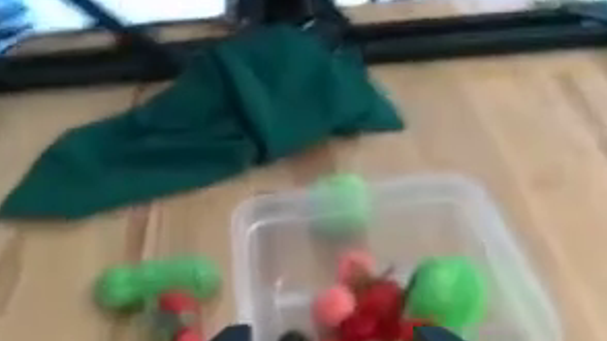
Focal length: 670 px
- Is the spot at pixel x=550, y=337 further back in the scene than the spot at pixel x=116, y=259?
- no
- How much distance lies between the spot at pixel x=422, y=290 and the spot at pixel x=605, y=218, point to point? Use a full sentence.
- The straight-line distance between the spot at pixel x=422, y=290 and the spot at pixel x=605, y=218 is 200mm.
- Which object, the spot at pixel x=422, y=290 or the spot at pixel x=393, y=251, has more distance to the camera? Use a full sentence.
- In this photo, of the spot at pixel x=422, y=290 and the spot at pixel x=393, y=251, the more distant one is the spot at pixel x=393, y=251.
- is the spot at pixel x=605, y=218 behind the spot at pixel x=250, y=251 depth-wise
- yes
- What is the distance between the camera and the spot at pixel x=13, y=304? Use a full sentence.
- Looking through the camera, the spot at pixel x=13, y=304 is about 473mm away.
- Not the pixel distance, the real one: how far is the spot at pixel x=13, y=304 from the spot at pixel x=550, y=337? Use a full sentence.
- The estimated distance from the spot at pixel x=550, y=337 to the spot at pixel x=13, y=304 is 363mm.
